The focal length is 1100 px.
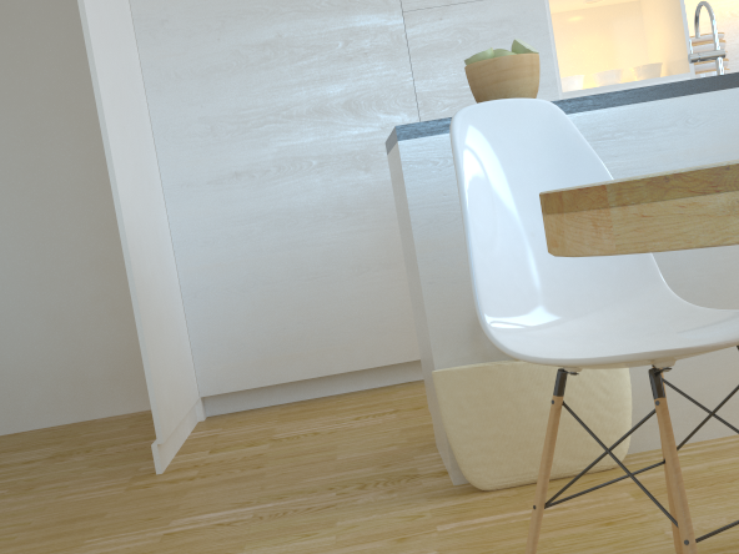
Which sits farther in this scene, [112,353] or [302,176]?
[112,353]

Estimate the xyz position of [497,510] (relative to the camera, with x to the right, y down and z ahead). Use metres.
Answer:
(0.30, 0.55, 2.59)

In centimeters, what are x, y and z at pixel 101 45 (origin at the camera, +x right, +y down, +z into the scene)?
(-91, -79, 380)

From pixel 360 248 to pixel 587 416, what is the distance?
6.72ft

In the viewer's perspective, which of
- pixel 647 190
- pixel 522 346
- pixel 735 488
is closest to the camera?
pixel 647 190

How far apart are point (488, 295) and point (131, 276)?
6.87 ft

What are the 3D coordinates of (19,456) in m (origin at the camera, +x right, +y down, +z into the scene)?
(-1.42, 0.73, 4.57)

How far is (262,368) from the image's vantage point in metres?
4.66

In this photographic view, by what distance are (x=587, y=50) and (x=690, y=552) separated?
3997mm

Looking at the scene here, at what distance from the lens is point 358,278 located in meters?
4.66

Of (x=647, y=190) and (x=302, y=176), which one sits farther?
(x=302, y=176)

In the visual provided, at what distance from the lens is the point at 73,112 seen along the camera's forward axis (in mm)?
5187

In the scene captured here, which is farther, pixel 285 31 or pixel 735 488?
pixel 285 31

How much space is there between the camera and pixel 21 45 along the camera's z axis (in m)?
5.16

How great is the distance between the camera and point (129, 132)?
4.05 m

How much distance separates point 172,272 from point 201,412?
2.00 ft

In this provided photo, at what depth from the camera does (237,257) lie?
4635 mm

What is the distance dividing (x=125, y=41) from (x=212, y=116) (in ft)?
1.58

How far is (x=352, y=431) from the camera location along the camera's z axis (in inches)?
153

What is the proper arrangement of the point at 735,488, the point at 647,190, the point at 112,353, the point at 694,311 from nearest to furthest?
the point at 647,190 → the point at 694,311 → the point at 735,488 → the point at 112,353

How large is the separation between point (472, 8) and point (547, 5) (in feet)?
1.06

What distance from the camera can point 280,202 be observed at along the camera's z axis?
463cm

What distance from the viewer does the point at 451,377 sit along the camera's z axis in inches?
108
